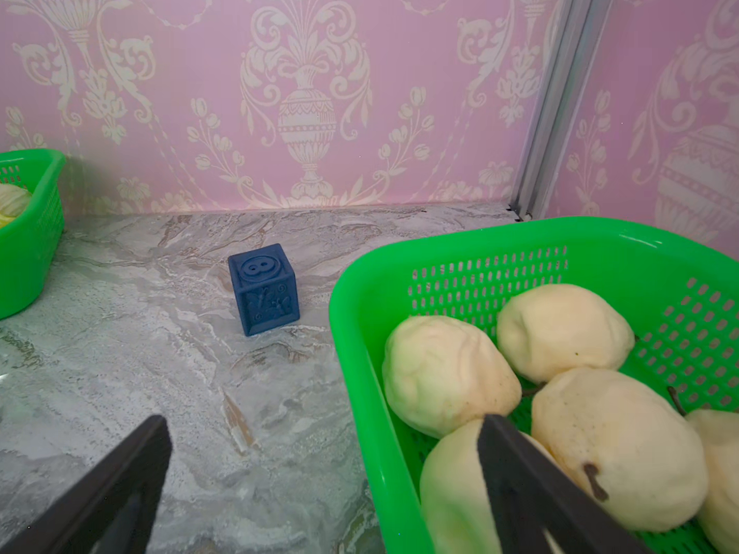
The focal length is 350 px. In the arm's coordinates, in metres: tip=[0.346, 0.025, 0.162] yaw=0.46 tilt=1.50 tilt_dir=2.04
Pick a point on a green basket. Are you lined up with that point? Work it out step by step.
Green basket: at (726, 330)
Going straight down, the gripper lands: below the image
Offset right in the image: about 0.251 m
Offset up in the image: about 0.108 m
Image right, in the arm's axes = (cos(yaw), sin(yaw)) = (cos(0.46), sin(0.46)) = (0.896, 0.444)
Image up, in the arm's axes = (-sin(yaw), cos(yaw)) = (-0.444, 0.896)
Move = offset right * image right + offset up * image up = 0.251 * (0.896, 0.444) + 0.108 * (-0.444, 0.896) = (0.177, 0.208) m
Target = tip + move = (0.346, 0.025) + (0.177, 0.208) = (0.523, 0.233) m
Length of the move = sqrt(0.177^2 + 0.208^2) = 0.273 m
Lined up (within 0.02 m)? 0.273 >= 0.02, so no
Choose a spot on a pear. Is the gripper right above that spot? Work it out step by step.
Pear: at (626, 446)
Going straight down, the gripper lands: below the image
Offset right in the image: about 0.137 m
Offset up in the image: about 0.039 m
Image right, in the arm's axes = (cos(yaw), sin(yaw)) = (cos(0.46), sin(0.46)) = (0.896, 0.444)
Image up, in the arm's axes = (-sin(yaw), cos(yaw)) = (-0.444, 0.896)
Move = offset right * image right + offset up * image up = 0.137 * (0.896, 0.444) + 0.039 * (-0.444, 0.896) = (0.105, 0.096) m
Target = tip + move = (0.346, 0.025) + (0.105, 0.096) = (0.451, 0.121) m
Length of the move = sqrt(0.105^2 + 0.096^2) = 0.142 m
Lined up (within 0.02 m)? 0.142 >= 0.02, so no
